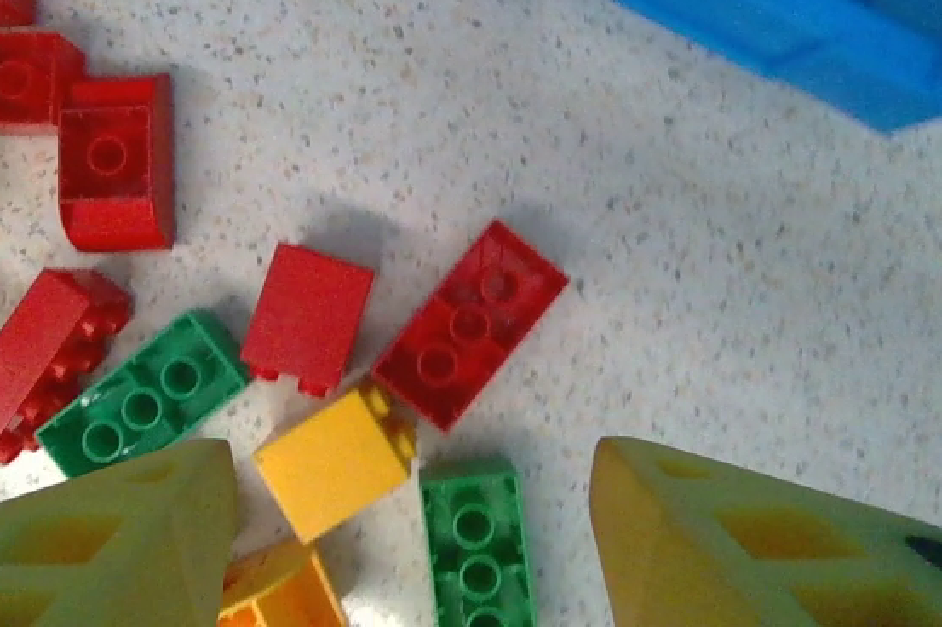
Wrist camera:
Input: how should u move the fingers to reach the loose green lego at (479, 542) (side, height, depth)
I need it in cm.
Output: 2.2 centimeters to the right, 10.8 centimeters down, 7.4 centimeters forward.
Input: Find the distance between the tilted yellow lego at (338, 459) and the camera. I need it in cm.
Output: 20.1 centimeters.
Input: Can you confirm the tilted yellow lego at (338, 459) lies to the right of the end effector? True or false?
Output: False.
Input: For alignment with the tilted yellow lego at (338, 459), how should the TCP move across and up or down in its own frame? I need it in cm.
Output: 2.1 centimeters to the left, 8.0 centimeters down.
